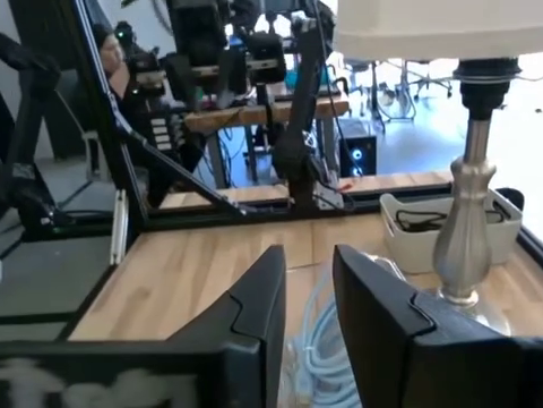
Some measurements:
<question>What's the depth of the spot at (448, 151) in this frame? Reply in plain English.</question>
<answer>The z-distance from the camera to the spot at (448, 151) is 309 cm.</answer>
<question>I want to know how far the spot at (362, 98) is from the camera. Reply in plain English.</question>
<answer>From the viewpoint of this photo, the spot at (362, 98) is 424 cm away.</answer>
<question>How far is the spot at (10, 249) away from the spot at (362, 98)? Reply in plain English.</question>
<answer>The vector from the spot at (10, 249) to the spot at (362, 98) has a length of 368 cm.</answer>
